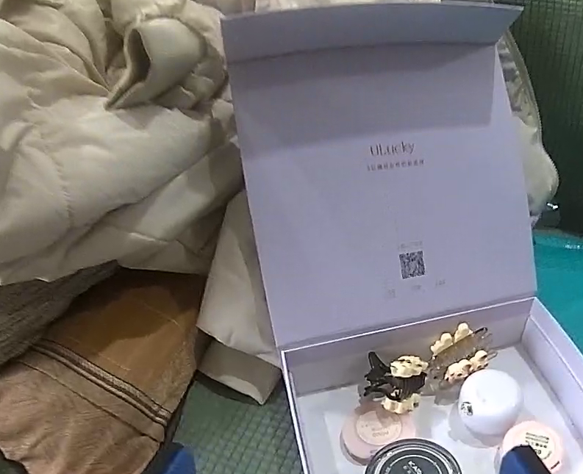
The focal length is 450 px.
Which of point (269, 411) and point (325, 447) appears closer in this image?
point (325, 447)

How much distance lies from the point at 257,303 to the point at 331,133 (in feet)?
0.448

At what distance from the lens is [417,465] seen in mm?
252

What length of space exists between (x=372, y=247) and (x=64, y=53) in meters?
0.282

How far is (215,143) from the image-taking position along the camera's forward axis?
0.344 metres

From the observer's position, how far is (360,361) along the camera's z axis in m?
0.338

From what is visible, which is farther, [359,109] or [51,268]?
[359,109]

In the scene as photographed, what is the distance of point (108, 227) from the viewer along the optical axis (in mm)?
293

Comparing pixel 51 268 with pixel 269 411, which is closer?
pixel 51 268

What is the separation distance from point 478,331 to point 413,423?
8.8cm

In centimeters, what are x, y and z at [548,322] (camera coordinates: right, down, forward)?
(20.5, 6.2, 31.6)

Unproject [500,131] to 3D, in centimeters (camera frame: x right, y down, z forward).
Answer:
(16.2, -9.0, 33.0)

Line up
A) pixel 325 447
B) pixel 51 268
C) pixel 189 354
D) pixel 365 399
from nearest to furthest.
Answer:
1. pixel 51 268
2. pixel 325 447
3. pixel 365 399
4. pixel 189 354

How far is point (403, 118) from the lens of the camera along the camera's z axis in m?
0.326

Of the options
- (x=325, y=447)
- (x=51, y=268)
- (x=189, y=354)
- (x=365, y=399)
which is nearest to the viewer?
(x=51, y=268)

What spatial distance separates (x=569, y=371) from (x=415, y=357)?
0.126 metres

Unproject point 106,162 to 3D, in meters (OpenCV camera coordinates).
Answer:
(-0.117, -0.051, 0.269)

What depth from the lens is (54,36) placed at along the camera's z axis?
30.0 cm

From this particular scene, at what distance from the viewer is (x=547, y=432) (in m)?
0.260

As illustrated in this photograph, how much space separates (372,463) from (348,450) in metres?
0.036

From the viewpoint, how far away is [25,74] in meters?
0.250

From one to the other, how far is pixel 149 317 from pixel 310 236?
149 millimetres

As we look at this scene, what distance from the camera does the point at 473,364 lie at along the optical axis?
30.8 cm
